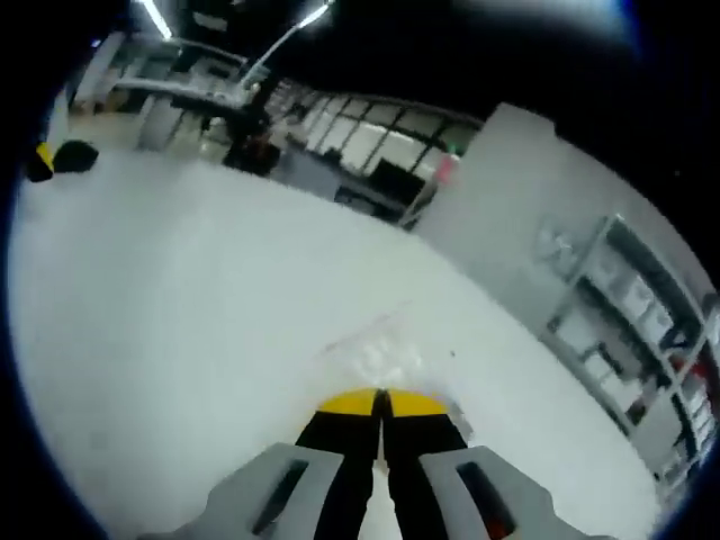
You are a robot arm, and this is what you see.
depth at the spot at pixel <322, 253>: 0.317 m.
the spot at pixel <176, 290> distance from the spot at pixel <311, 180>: 2.213 m.
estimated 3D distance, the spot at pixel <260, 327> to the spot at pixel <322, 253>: 0.179 m.
